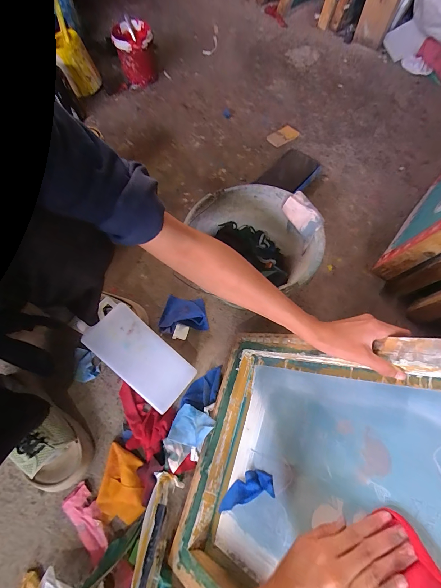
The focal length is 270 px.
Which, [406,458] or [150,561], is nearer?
[406,458]

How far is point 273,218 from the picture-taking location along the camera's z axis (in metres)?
0.572

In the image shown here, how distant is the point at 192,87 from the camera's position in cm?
93.3

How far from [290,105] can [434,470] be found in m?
0.970

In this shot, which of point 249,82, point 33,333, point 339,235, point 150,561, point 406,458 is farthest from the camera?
point 249,82

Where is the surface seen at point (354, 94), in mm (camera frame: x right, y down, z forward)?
(435, -647, 882)

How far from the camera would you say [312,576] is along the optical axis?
10.67 inches

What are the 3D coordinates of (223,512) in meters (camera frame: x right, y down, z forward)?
(0.004, 0.339, 0.421)

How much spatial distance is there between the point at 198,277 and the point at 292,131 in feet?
2.203

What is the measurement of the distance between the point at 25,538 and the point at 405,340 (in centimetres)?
65.9

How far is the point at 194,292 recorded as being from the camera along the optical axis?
24.37 inches

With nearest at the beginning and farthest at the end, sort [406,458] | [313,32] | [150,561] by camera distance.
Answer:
[406,458] < [150,561] < [313,32]

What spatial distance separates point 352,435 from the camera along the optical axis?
1.147 ft

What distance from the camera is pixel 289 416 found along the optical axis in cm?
42.3

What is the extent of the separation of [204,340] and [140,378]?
0.498 ft

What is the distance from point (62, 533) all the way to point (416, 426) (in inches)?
22.23

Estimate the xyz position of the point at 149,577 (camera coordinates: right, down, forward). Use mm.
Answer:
(-103, 408, 391)

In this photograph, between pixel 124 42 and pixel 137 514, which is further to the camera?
pixel 124 42

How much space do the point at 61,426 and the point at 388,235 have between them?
0.795 m

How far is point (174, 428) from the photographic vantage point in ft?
1.601

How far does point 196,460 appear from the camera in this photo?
1.564 feet

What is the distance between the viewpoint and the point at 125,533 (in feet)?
1.469
